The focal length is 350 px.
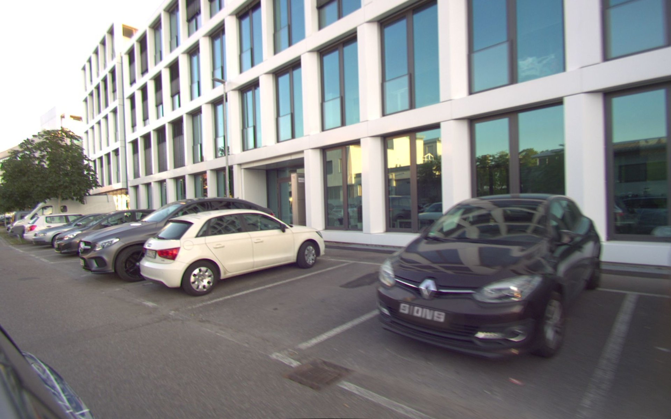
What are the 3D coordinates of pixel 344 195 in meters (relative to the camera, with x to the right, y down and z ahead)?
(0.47, -0.44, 11.90)

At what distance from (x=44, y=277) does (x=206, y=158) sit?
1045 cm

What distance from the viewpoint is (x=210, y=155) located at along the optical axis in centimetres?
1820

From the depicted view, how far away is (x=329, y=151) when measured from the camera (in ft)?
40.6

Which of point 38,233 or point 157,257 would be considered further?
point 38,233

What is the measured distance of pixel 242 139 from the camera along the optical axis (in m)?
16.4

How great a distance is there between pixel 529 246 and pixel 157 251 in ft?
18.2

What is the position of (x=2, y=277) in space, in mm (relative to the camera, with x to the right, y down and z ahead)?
(-8375, 1714, 8917)

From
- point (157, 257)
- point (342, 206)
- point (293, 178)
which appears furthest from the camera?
point (293, 178)

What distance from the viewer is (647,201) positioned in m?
6.50

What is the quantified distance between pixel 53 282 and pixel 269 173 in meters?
10.4

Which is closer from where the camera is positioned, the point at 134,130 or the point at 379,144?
the point at 379,144

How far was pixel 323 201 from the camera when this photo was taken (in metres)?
12.6

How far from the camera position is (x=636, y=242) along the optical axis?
21.6 feet

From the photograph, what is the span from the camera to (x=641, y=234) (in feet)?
21.7

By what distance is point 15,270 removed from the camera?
32.5ft

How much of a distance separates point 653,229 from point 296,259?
22.4 feet

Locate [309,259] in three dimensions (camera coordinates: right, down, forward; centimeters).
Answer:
(-45, 111, 773)

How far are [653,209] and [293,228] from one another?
6.92 meters

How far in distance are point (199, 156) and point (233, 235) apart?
15.5m

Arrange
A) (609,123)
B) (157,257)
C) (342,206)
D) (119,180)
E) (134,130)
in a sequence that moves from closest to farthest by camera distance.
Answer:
(157,257)
(609,123)
(342,206)
(134,130)
(119,180)

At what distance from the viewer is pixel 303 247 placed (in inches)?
301
